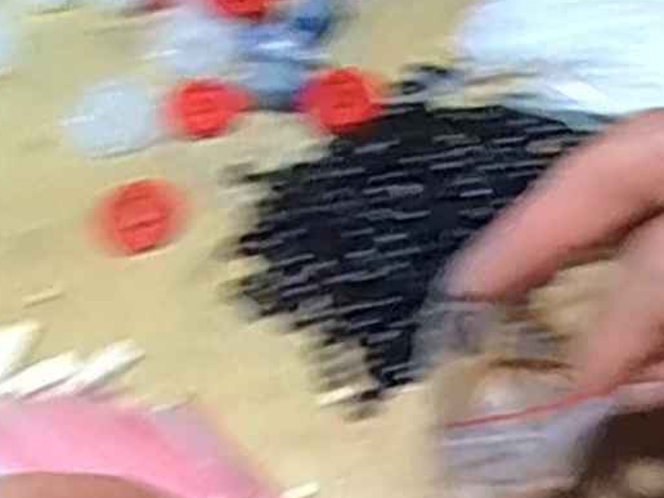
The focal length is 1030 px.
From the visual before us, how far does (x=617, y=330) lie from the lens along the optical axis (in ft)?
0.654

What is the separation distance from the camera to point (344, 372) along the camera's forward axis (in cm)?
37.8

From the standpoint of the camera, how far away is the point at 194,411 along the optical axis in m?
0.382

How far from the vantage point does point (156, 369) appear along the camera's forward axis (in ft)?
1.289

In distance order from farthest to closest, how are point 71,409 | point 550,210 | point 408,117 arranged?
point 408,117, point 71,409, point 550,210

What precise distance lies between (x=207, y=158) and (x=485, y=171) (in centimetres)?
11.7

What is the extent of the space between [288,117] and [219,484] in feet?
0.513

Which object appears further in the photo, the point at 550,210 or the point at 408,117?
the point at 408,117

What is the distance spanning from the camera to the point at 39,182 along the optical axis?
440mm

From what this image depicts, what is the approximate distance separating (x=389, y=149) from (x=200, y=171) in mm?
80

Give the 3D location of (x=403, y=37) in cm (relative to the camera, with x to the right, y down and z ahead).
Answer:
(3.2, -9.6, 45.9)

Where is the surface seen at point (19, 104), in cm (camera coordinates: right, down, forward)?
(-13.4, -6.4, 46.5)

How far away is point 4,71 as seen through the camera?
1.558 feet

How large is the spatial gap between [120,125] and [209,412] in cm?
13.9

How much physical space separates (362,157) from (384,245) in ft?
0.151

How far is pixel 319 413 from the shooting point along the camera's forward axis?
0.373 meters

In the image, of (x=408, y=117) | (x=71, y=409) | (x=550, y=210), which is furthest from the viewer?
(x=408, y=117)

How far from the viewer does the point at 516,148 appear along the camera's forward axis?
16.38 inches

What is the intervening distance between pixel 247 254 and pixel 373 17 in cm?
13.3

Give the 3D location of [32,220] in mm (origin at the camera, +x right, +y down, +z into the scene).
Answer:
(-118, -12, 431)

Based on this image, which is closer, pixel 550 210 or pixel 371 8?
pixel 550 210

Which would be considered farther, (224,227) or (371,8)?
(371,8)

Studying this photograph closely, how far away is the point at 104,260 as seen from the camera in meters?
0.420
